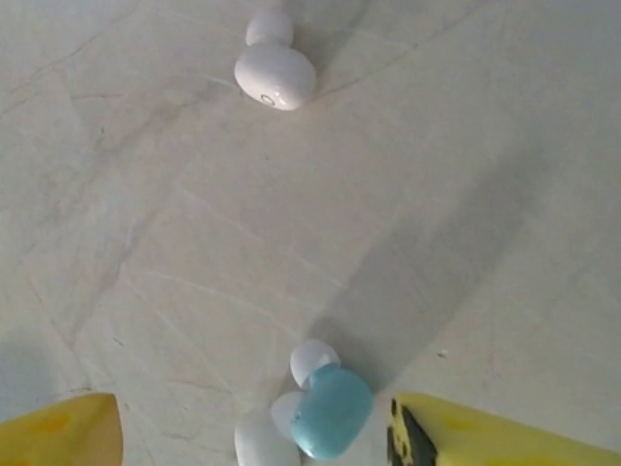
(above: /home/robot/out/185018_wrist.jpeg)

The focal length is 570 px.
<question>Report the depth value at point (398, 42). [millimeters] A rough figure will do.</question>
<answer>approximately 136 mm</answer>
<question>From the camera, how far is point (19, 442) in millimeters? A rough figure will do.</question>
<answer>approximately 71 mm</answer>
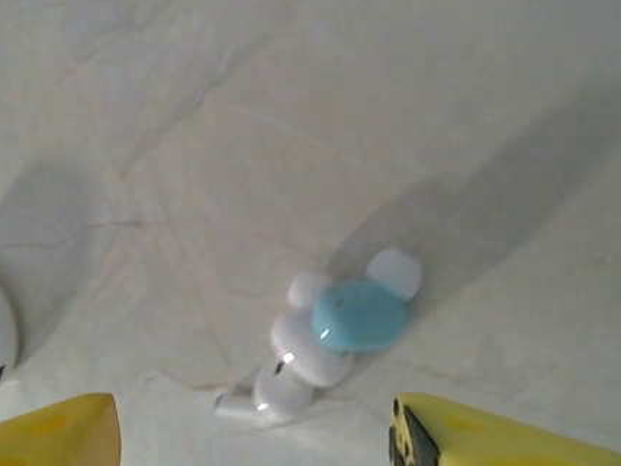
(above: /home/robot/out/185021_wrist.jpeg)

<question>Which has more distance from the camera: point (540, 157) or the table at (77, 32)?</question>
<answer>the table at (77, 32)</answer>
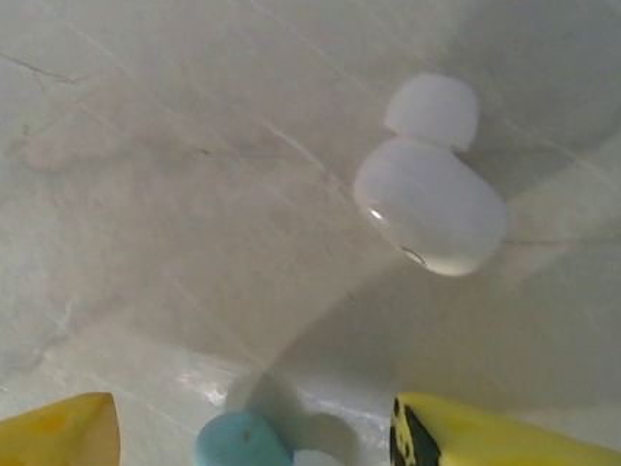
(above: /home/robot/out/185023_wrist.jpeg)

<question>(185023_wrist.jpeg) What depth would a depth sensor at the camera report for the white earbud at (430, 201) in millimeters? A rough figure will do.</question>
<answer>approximately 76 mm</answer>
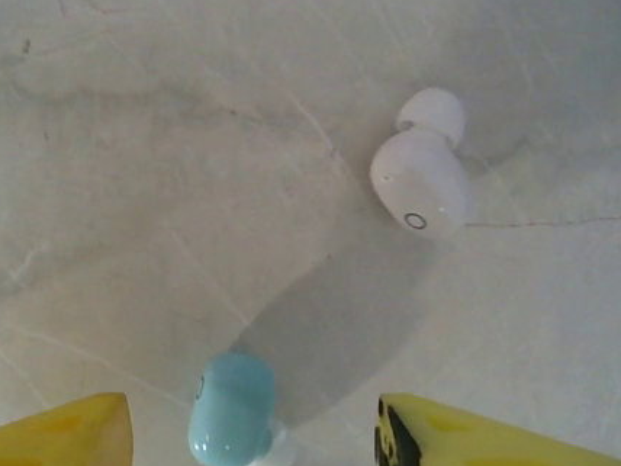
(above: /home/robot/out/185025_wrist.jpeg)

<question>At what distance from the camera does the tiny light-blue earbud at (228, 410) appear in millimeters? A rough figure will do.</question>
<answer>approximately 102 mm</answer>
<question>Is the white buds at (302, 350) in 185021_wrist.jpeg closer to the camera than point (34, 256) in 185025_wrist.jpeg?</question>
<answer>no</answer>
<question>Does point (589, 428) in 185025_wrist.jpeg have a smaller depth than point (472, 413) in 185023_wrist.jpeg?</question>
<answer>no</answer>
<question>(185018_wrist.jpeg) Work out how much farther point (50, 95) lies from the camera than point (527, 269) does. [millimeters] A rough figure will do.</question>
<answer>approximately 75 mm</answer>
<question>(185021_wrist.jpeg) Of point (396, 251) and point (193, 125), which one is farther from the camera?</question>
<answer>point (193, 125)</answer>
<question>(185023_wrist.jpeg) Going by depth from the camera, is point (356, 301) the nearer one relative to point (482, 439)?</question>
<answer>no</answer>
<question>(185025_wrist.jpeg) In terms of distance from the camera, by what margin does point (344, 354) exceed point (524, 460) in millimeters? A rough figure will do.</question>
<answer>approximately 48 mm</answer>
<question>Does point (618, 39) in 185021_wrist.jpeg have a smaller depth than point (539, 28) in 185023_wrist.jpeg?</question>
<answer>no</answer>
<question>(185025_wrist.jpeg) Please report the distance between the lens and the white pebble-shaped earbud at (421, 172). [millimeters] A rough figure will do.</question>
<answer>approximately 104 mm</answer>
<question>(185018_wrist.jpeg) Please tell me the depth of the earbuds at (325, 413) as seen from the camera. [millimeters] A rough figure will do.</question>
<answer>approximately 131 mm</answer>
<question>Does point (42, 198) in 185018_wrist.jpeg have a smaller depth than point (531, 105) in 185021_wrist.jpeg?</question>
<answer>no</answer>
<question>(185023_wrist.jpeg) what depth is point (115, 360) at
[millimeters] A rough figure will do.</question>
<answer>approximately 111 mm</answer>
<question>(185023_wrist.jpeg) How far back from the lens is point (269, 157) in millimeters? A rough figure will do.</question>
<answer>approximately 94 mm</answer>
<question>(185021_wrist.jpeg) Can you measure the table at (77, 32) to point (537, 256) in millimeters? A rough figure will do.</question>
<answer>approximately 153 mm</answer>
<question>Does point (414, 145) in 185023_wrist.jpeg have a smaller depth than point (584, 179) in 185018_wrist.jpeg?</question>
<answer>yes</answer>
